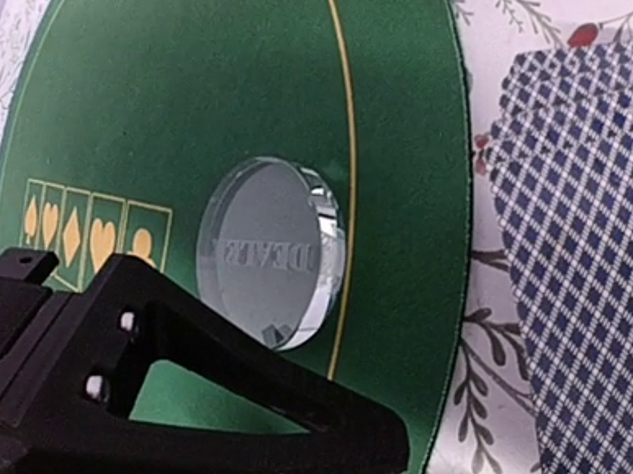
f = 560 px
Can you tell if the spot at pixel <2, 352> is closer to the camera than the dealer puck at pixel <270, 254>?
Yes

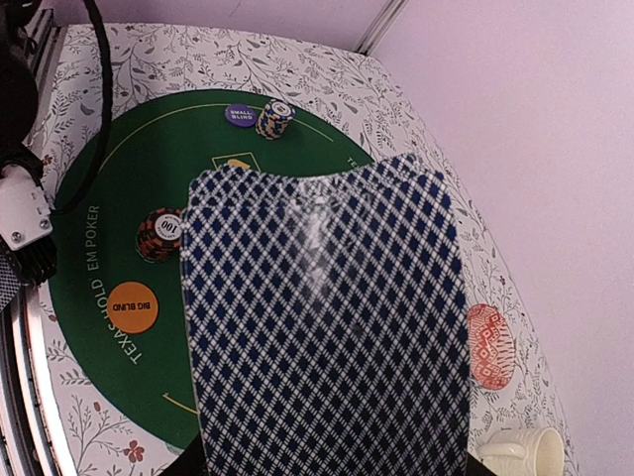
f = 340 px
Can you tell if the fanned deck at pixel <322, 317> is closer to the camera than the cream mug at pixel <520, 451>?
Yes

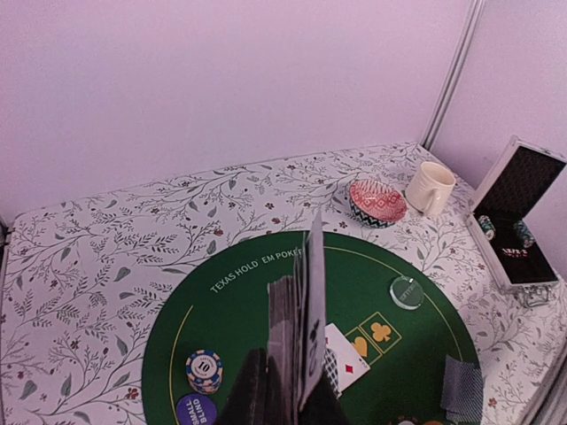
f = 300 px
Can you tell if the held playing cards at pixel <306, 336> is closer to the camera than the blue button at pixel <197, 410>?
Yes

